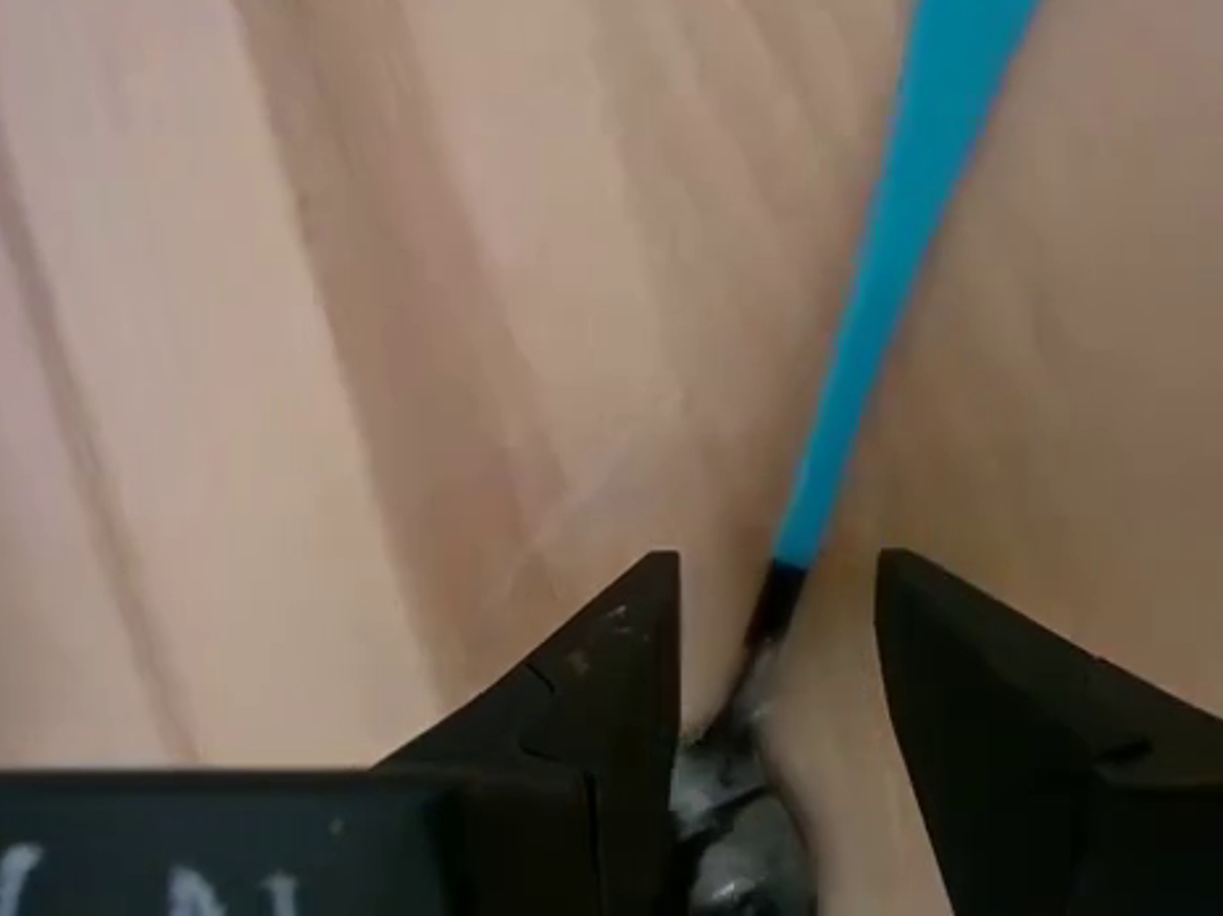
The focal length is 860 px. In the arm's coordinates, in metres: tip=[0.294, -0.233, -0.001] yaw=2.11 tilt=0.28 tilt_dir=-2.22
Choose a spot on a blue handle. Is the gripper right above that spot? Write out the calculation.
Blue handle: pixel (950, 38)
Spot straight below the gripper: (778, 582)
Error right in the image ~ 0.021 m
Error up in the image ~ 0.070 m
Image right, in the arm's axes = (cos(yaw), sin(yaw)) = (cos(2.11), sin(2.11)) = (-0.513, 0.858)
Image up, in the arm's axes = (-sin(yaw), cos(yaw)) = (-0.858, -0.513)
Move = error right * image right + error up * image up = 0.021 * (-0.513, 0.858) + 0.070 * (-0.858, -0.513) = (-0.071, -0.018) m
New position = tip + move = (0.294, -0.233) + (-0.071, -0.018) = (0.223, -0.251) m
Length of the move = sqrt((-0.071)**2 + (-0.018)**2) = 0.073 m
Lined up (within 0.02 m)? 0.073 >= 0.02, so no
